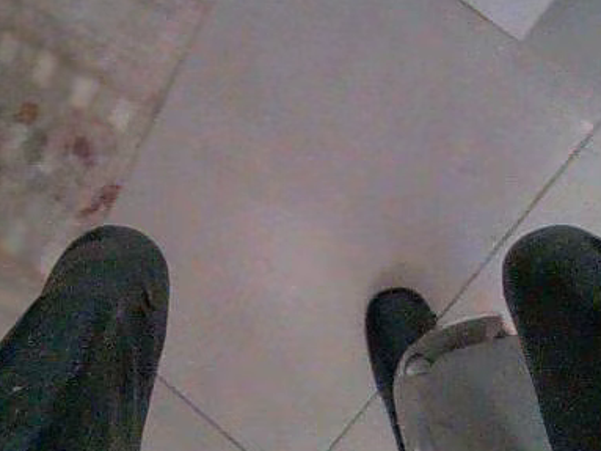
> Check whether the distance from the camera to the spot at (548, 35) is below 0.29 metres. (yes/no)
No.
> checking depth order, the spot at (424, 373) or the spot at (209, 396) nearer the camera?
The spot at (424, 373).
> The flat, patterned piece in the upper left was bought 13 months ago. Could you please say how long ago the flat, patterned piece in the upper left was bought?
It was bought 13 months ago.
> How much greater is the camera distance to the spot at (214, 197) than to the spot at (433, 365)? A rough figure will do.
0.36 metres.
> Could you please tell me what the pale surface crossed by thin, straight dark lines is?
It is a tiled floor.
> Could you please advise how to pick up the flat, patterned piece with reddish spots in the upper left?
Lift it gently by its edge.
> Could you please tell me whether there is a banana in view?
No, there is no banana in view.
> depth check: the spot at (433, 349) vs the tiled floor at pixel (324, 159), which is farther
The tiled floor at pixel (324, 159).
